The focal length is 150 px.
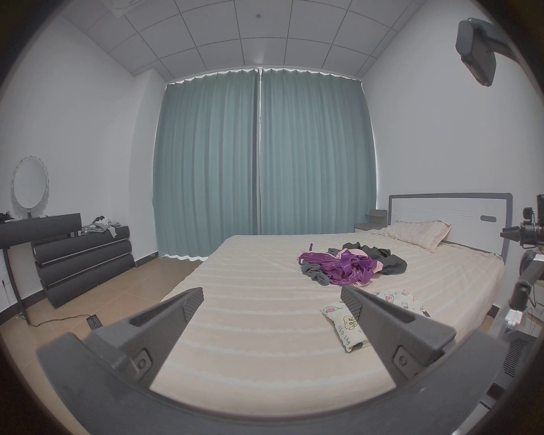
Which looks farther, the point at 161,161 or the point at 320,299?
the point at 161,161

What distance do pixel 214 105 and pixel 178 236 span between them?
196.1 centimetres

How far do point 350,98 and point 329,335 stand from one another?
2818 millimetres

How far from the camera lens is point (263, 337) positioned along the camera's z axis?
0.315m

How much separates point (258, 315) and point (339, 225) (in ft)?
6.038

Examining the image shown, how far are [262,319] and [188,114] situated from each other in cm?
252.6

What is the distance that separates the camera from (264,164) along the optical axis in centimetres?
180.3

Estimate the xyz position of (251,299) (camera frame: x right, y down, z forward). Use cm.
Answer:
(-7.0, 29.7, 49.1)

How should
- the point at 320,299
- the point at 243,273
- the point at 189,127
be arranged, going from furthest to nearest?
the point at 189,127 → the point at 243,273 → the point at 320,299

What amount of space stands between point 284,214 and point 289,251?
35.23 inches

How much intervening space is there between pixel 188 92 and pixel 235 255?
8.316 feet

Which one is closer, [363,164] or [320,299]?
[320,299]

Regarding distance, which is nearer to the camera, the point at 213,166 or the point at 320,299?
the point at 320,299

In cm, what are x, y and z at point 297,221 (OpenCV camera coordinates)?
(34.6, 5.4, 190.4)

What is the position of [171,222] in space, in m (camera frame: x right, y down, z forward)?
(-1.431, 0.063, 1.871)

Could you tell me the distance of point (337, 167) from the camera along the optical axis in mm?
1841

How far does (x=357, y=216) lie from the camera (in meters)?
1.955

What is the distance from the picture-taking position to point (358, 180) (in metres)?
1.877

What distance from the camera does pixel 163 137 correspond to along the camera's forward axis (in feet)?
5.614

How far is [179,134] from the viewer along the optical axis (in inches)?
67.97

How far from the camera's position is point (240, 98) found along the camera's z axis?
1700 mm

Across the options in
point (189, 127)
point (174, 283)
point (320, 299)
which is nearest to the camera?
point (320, 299)

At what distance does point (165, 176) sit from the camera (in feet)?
5.852
